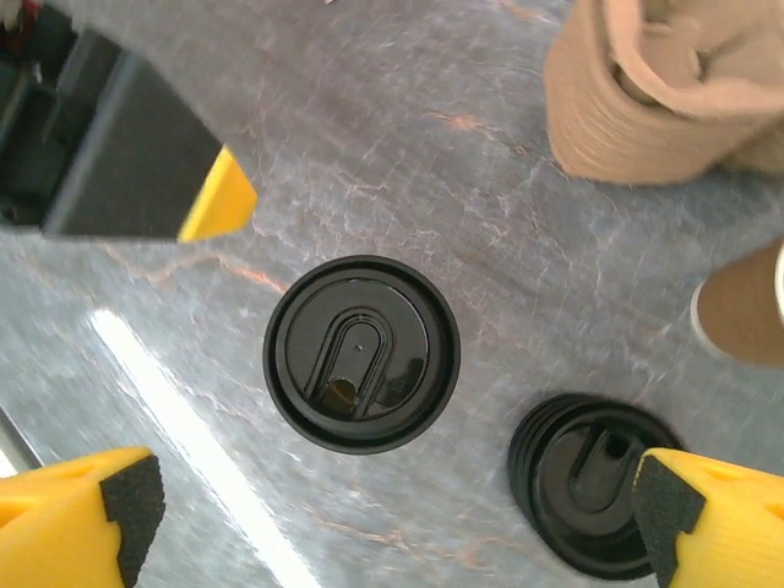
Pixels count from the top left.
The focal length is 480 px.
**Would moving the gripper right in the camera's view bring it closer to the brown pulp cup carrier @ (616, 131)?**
yes

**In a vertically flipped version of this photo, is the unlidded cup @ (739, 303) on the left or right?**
right

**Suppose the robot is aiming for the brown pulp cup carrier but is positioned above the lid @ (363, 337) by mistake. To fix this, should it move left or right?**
right

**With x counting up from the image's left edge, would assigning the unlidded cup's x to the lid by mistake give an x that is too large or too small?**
too large

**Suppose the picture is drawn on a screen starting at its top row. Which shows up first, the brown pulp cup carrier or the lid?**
the brown pulp cup carrier

